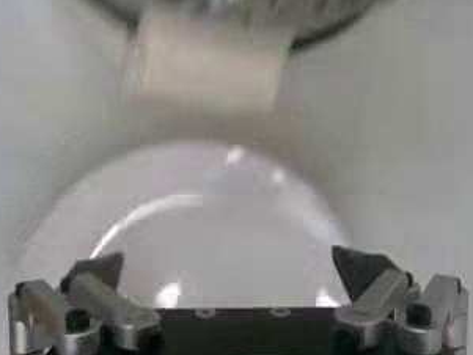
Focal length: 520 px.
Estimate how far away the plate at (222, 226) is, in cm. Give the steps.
Real size ≈ 26.1 cm
Opposite edges: (44, 224), (338, 224)
Size in pixels = 338 − 44 = 294 px
Depth = focal length × real size / size in pixels = 520 × 26.1 / 294 = 46.2 cm
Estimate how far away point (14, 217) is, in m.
0.448
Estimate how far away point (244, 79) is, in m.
0.295
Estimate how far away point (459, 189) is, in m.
0.524
